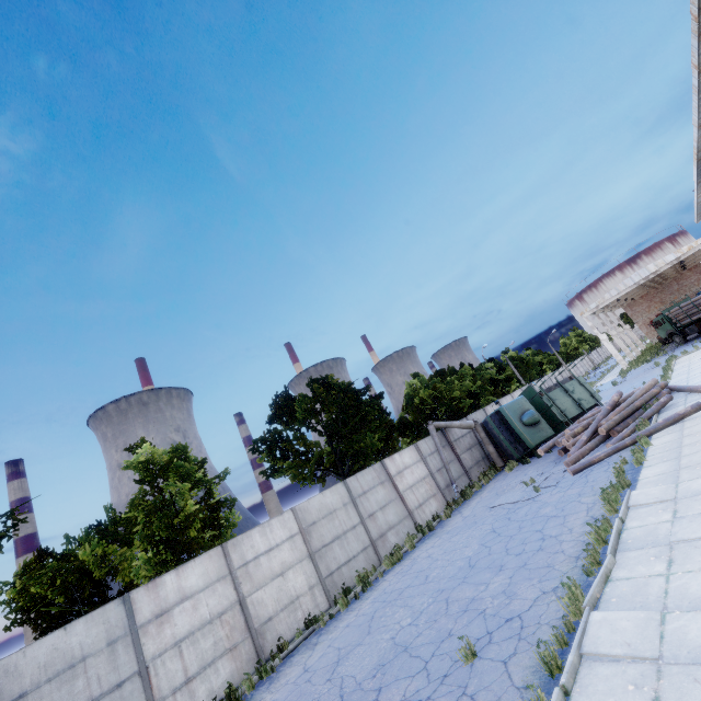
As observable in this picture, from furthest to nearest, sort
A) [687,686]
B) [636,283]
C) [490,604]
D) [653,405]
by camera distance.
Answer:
[636,283] → [653,405] → [490,604] → [687,686]

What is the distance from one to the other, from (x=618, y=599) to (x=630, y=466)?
7227mm

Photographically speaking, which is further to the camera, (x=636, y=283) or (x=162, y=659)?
(x=636, y=283)

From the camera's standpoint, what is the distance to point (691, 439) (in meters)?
10.9

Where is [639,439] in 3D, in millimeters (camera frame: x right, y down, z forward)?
(10280, 3180, 12484)

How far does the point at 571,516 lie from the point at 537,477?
249 inches

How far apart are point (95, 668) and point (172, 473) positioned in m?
6.00

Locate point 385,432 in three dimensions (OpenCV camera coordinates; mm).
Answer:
(2319, 5486, 23562)

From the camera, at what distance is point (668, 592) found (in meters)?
5.46

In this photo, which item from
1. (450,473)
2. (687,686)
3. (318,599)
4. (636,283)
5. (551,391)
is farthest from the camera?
(636,283)

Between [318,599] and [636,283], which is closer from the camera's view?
[318,599]

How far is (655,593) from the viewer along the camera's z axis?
558cm

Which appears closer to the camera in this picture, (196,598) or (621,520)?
(621,520)

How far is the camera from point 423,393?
89.5ft

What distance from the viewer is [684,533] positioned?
6605mm

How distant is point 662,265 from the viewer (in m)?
37.3

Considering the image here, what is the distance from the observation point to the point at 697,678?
4.01 meters

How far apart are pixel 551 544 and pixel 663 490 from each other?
3.01 metres

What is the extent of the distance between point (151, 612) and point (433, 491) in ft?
44.5

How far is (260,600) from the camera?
38.4 ft

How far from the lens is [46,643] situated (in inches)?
341

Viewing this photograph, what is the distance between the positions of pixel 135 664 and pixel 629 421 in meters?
20.4

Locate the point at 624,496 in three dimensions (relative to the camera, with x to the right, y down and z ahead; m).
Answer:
(7.39, 3.94, 9.45)
